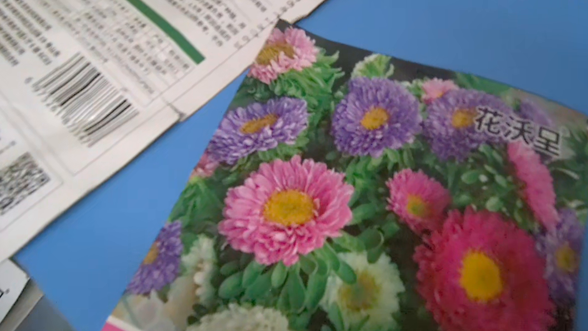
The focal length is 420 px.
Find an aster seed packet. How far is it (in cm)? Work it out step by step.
Pixel: (342, 317)
Opposite edges: (143, 258), (573, 317)
Apparent size = sqrt((573 - 143)**2 + (317 - 258)**2) = 434 px
True size ~ 11.6 cm
Distance from the camera = focal length * true size / apparent size = 420 * 11.6 / 434 = 11.2 cm
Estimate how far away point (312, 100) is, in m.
0.14
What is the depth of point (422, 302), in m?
0.11
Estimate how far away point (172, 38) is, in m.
0.15
